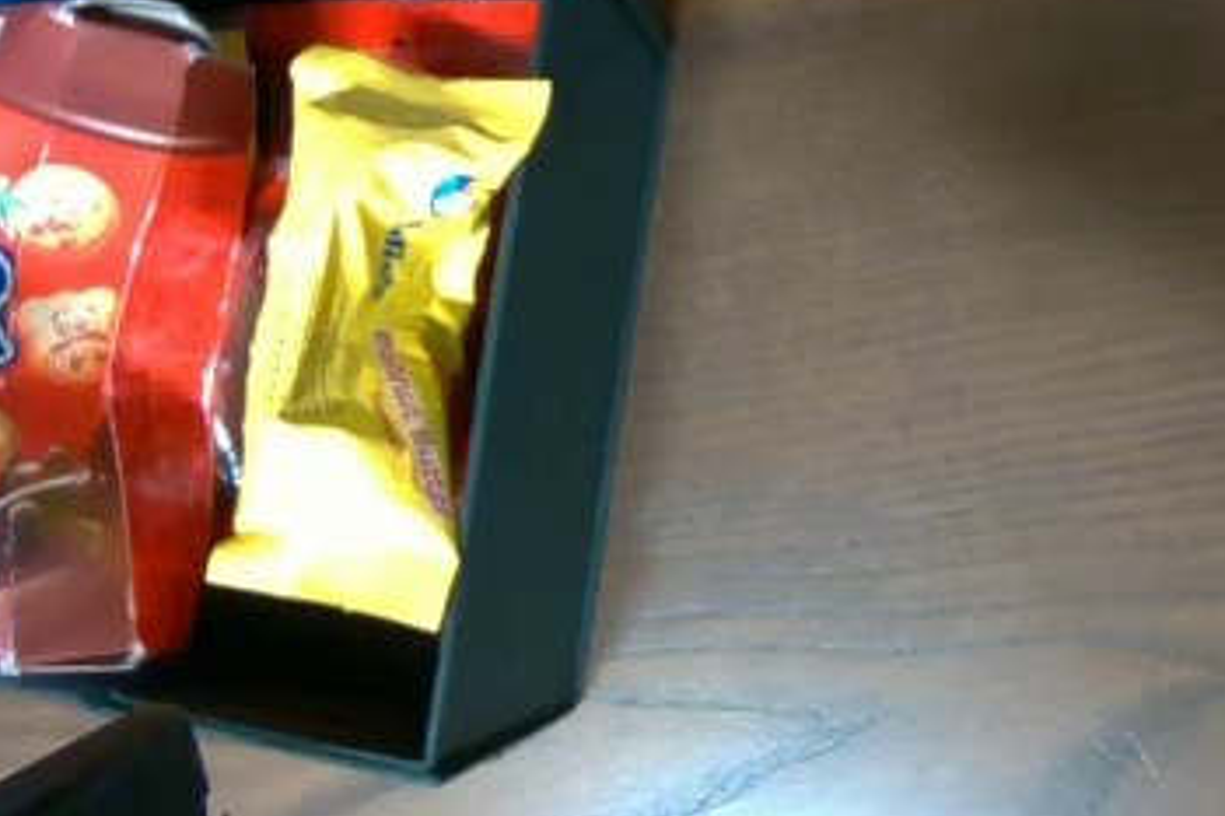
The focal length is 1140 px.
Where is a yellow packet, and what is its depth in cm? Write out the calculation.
Location: (411, 141)
Edges: (332, 602), (421, 78)
Span in pixels = √((421 - 332)² + (602 - 78)²) = 532 px
True span ≈ 11.4 cm
Distance = focal length × true span / span in pixels = 1140 × 11.4 / 532 = 24.4 cm
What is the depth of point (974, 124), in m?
0.292
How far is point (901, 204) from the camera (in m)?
0.294
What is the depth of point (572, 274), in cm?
26.6
